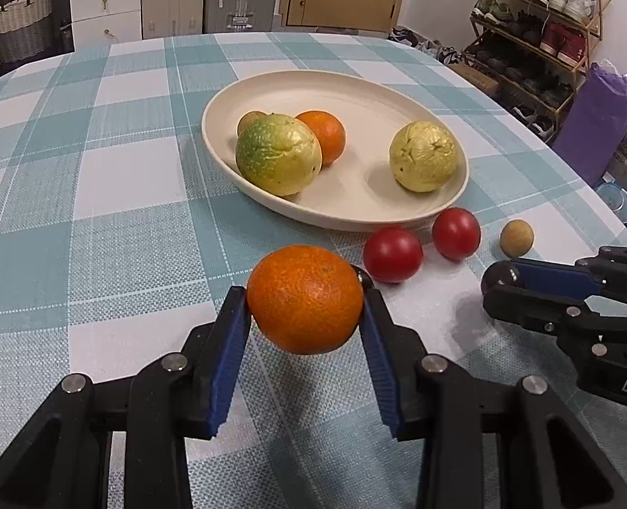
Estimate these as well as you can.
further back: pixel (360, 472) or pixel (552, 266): pixel (552, 266)
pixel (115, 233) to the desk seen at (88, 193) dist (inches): 1.8
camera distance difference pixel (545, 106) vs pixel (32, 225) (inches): 44.2
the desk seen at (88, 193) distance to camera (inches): 7.5
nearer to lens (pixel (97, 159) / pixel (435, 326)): pixel (435, 326)
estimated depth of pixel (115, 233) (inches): 7.0
